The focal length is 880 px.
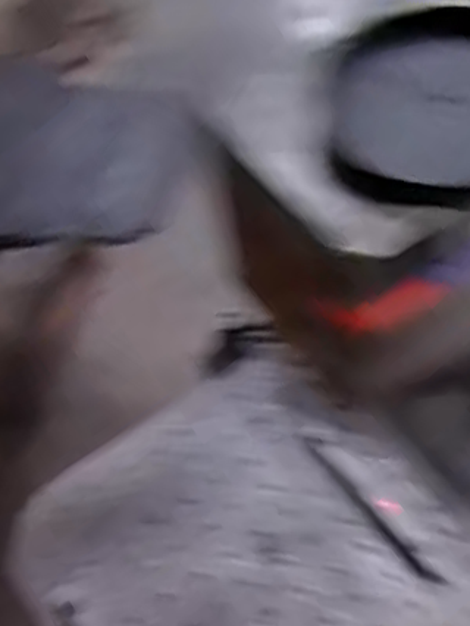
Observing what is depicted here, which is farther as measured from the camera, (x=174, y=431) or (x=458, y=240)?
(x=174, y=431)

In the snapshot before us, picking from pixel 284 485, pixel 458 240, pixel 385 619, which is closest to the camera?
pixel 458 240

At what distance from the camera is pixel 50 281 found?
1550mm

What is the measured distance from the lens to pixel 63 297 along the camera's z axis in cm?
156.6

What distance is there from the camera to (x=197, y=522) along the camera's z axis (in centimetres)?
57.7

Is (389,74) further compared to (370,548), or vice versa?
(370,548)

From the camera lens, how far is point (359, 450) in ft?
1.937

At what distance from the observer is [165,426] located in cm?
62.2

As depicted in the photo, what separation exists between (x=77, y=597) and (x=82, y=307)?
1060 mm

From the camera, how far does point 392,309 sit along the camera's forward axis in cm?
31.6

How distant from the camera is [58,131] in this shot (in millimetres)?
1292

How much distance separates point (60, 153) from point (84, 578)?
34.09 inches

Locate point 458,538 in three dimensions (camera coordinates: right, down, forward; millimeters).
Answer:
(144, 144, 553)

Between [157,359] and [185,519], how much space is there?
1025 mm

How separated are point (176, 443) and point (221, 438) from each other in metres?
0.031

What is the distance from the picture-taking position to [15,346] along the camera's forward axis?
1544 millimetres

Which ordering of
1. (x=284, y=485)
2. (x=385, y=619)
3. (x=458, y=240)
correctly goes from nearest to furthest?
(x=458, y=240) → (x=385, y=619) → (x=284, y=485)

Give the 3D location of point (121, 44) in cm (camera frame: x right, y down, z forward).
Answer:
(-27.2, -63.3, 220.3)

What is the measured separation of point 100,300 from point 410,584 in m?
1.116

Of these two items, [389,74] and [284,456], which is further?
[284,456]

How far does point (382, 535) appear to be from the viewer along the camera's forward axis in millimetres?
561

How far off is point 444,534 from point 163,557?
183 mm

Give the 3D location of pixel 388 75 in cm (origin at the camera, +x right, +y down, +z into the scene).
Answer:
(5.3, -8.1, 31.7)
